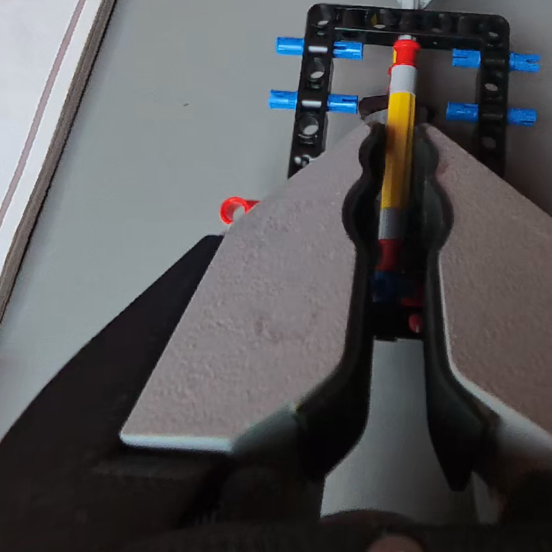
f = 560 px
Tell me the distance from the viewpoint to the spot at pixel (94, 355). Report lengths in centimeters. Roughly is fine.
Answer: Looks like 8 cm.
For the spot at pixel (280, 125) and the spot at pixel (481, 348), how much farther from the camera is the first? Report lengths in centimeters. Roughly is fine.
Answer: Roughly 10 cm farther from the camera.
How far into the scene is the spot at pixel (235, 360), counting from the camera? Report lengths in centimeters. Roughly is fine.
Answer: About 8 cm.
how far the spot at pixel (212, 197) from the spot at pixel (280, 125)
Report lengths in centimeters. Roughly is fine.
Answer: approx 3 cm
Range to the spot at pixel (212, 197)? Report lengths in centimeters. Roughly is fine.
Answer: Roughly 18 cm.
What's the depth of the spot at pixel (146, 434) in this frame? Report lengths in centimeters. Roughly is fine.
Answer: That's 7 cm.
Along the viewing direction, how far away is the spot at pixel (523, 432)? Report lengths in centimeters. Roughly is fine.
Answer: Approximately 6 cm.
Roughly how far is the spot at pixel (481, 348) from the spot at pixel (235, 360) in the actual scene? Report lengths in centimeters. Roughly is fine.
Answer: 3 cm
